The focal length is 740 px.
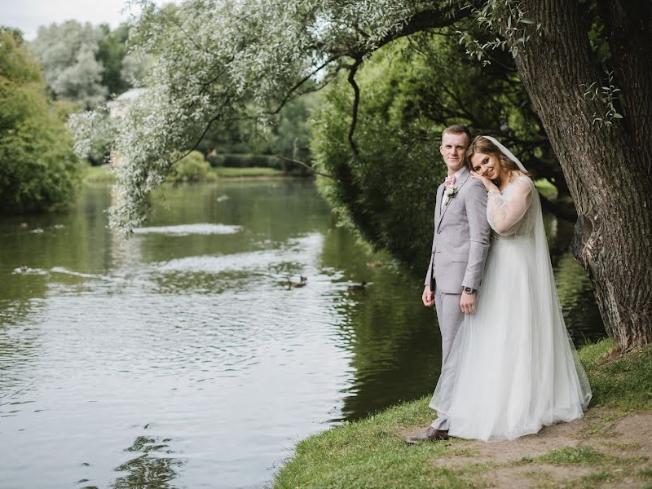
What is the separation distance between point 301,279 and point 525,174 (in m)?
13.4

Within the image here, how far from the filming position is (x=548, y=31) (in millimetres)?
7341

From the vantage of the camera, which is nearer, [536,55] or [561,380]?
[561,380]

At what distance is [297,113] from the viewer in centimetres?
7812

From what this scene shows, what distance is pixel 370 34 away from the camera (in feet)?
35.8

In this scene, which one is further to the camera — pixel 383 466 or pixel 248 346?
pixel 248 346

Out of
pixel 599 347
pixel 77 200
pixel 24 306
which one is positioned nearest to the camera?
pixel 599 347

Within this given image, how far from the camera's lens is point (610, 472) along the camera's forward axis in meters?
5.15

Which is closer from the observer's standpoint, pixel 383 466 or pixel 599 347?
pixel 383 466

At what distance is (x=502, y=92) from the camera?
1681cm

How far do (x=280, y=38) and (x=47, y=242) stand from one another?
2029 centimetres

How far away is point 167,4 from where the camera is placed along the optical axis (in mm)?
14256

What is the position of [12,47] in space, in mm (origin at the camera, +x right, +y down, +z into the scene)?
(-17372, -10910, 41115)

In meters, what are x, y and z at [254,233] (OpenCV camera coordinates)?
(-3.05, -0.47, 31.73)

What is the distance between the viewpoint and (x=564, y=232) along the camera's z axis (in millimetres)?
29115

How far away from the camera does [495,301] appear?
6145 mm

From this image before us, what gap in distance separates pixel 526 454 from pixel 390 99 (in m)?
14.3

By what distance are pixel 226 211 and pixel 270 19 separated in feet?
101

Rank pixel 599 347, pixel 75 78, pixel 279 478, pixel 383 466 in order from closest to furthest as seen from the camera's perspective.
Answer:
pixel 383 466
pixel 279 478
pixel 599 347
pixel 75 78

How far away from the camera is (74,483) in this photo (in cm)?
768

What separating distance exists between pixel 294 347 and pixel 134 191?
3.96 metres

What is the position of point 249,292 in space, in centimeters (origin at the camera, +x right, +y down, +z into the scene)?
(-191, 122, 1862)

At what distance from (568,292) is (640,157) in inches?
390
